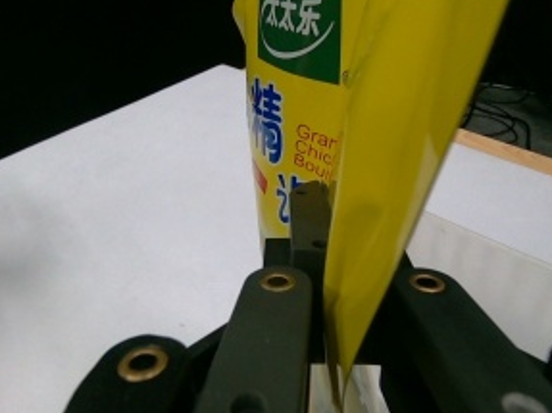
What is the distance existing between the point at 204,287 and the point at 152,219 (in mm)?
109

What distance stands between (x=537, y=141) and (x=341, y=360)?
1746 millimetres

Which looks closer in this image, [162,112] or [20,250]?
[20,250]

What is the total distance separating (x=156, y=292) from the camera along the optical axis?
334 millimetres

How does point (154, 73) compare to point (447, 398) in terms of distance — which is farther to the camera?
point (154, 73)

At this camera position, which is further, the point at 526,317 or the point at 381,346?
the point at 526,317

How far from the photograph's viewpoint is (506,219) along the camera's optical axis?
0.336 m

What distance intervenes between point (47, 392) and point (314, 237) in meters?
0.273

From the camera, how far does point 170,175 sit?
458 mm

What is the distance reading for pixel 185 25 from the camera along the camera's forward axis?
1.057 meters

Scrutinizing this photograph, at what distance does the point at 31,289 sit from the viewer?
35.8cm

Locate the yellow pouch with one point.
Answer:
(366, 127)

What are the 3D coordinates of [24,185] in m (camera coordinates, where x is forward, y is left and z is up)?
(0.487, 0.287, 0.024)

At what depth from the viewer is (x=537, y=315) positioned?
205 millimetres

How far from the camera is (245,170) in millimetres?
446

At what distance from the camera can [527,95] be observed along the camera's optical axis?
174.3cm

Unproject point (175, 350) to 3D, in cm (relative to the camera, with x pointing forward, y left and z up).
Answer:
(6.2, 1.5, -2.1)
